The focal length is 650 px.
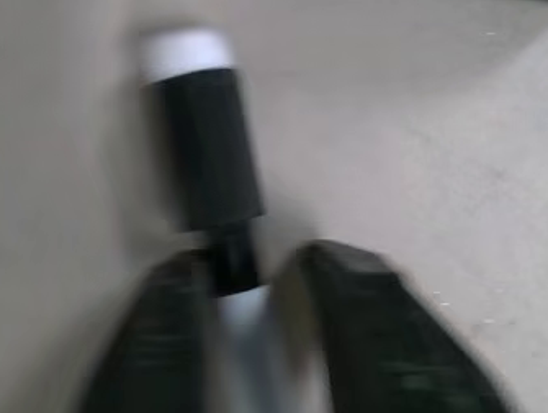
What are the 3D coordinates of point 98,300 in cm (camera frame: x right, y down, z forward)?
(-3.0, 1.6, 10.8)

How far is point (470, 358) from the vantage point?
7.9 centimetres

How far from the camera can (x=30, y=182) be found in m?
0.107

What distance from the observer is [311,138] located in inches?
4.39

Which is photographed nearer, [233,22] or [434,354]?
[434,354]

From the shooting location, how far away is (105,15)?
108 mm

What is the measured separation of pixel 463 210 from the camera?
0.379 feet

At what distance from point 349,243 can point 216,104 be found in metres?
0.033

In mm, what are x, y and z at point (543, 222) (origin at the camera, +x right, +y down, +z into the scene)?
(46, 3, 117)

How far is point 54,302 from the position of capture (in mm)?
107

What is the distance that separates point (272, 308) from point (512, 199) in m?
0.047

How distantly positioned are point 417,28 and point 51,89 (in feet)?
0.208

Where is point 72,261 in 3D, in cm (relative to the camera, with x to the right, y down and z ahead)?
(-3.4, 0.9, 10.8)

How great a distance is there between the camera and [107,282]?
4.27 inches

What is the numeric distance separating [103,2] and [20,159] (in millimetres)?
31

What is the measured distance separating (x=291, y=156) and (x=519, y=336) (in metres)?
0.050

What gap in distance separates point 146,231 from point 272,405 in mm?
35

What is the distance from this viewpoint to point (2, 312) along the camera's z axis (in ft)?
0.349

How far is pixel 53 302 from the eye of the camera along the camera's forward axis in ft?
0.352

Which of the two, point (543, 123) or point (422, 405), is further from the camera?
point (543, 123)

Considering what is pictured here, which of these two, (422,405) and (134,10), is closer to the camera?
(422,405)
